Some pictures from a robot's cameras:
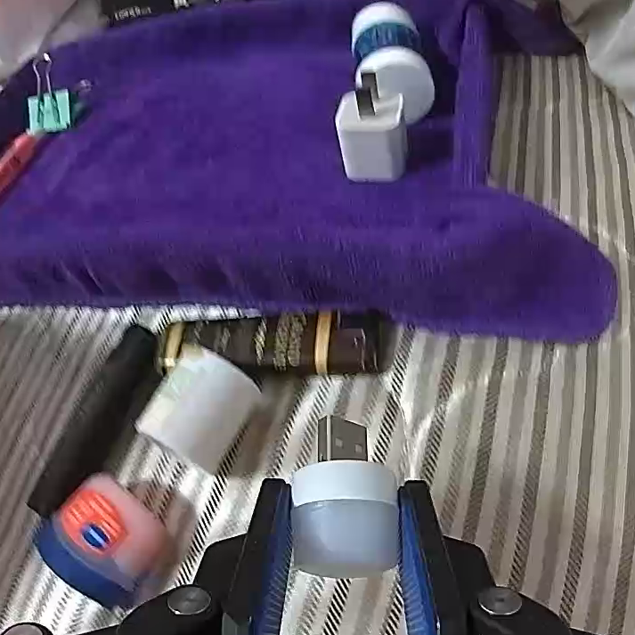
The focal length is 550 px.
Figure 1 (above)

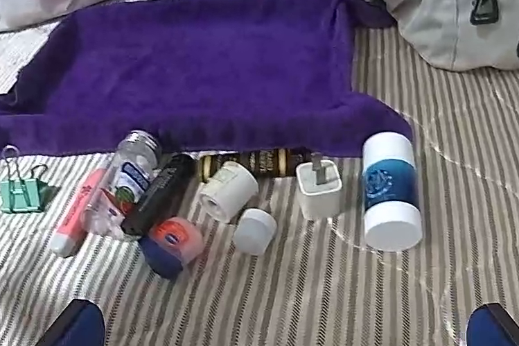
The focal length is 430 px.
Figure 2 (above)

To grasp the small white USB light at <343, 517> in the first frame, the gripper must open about two centimetres.
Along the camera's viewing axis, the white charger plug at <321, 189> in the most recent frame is twenty-seven centimetres out.
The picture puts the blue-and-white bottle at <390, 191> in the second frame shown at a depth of twenty-six centimetres.
